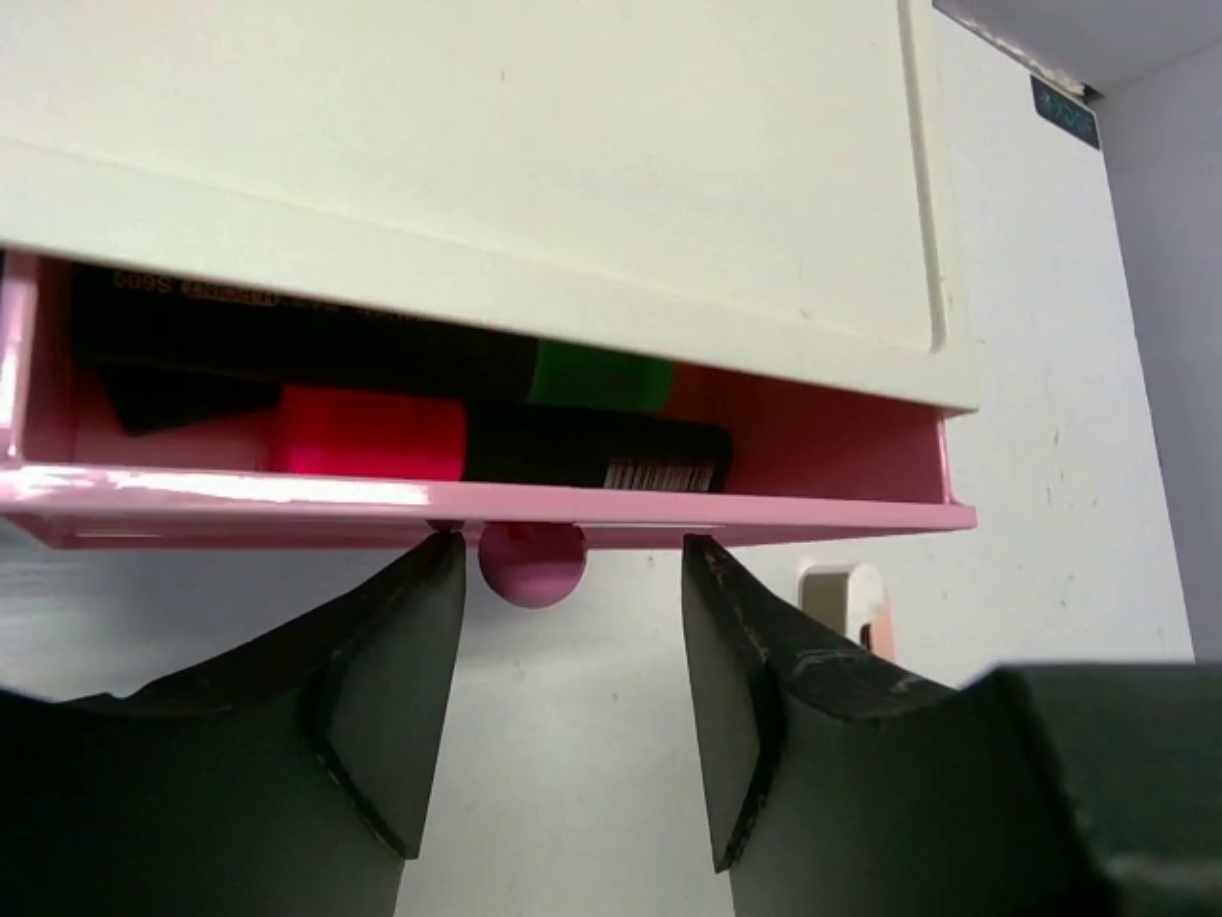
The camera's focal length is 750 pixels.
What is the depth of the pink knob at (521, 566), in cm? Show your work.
True span: about 1.9 cm
Edges: (480, 566), (585, 566)
Apparent span = 585 - 480 = 105 px
Depth = focal length * true span / apparent span = 750 * 1.9 / 105 = 13.6 cm
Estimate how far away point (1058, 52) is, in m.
0.601
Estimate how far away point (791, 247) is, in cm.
12.5
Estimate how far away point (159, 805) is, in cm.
5.3
